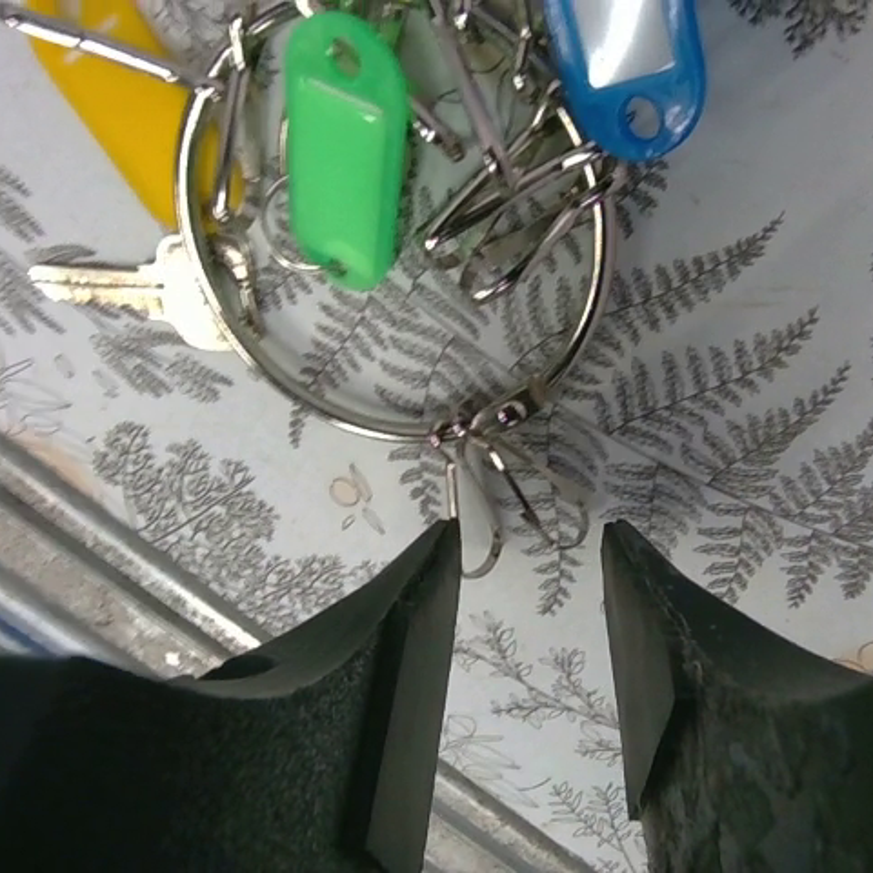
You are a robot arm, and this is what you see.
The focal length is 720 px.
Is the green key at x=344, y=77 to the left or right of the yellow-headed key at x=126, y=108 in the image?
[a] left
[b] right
b

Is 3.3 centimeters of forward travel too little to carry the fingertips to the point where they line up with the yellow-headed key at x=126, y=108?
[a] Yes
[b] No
a

